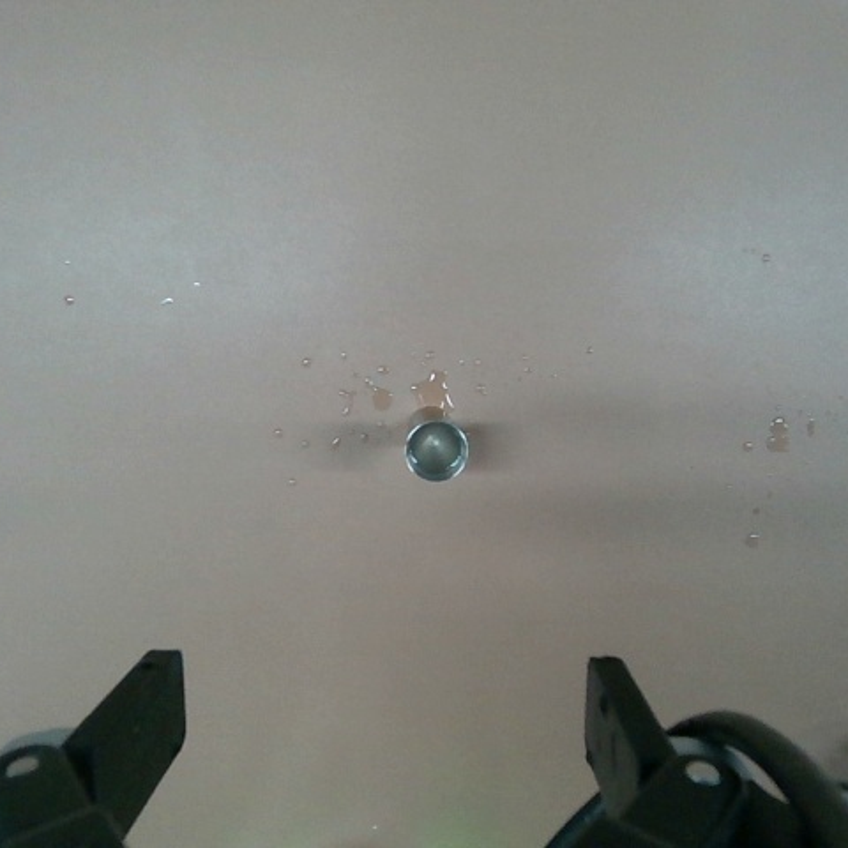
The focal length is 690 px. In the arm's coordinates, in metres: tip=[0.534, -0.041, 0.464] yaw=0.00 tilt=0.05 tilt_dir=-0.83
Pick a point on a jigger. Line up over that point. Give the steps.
Jigger: at (437, 449)
Spot straight below the gripper: (402, 436)
Error right in the image ≈ 0.028 m
Error up in the image ≈ 0.004 m
Image right, in the arm's axes = (cos(yaw), sin(yaw)) = (cos(0.00), sin(0.00)) = (1.000, 0.000)
Image up, in the arm's axes = (-sin(yaw), cos(yaw)) = (0.000, 1.000)
Move = error right × image right + error up × image up = 0.028 × (1.000, 0.000) + 0.004 × (0.000, 1.000) = (0.028, 0.004) m
Target = tip + move = (0.534, -0.041) + (0.028, 0.004) = (0.562, -0.037) m
Length of the move = √(0.028² + 0.004²) = 0.028 m
Lined up to begin with (within 0.02 m)? 0.028 ≥ 0.02, so no
